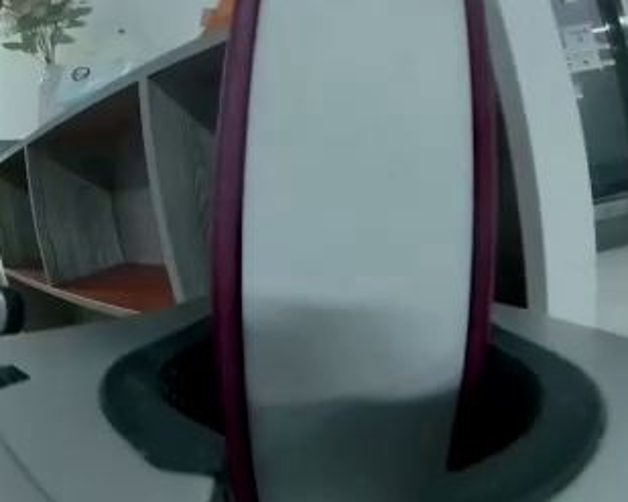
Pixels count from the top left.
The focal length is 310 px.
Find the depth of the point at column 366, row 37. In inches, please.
Close to 2.1 inches.

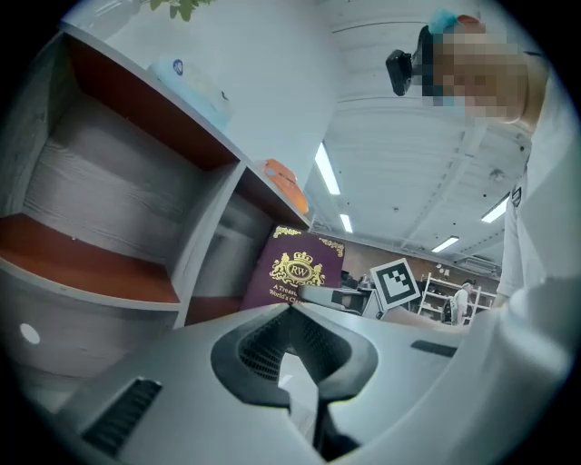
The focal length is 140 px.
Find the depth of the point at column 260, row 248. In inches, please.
Close to 16.3 inches.

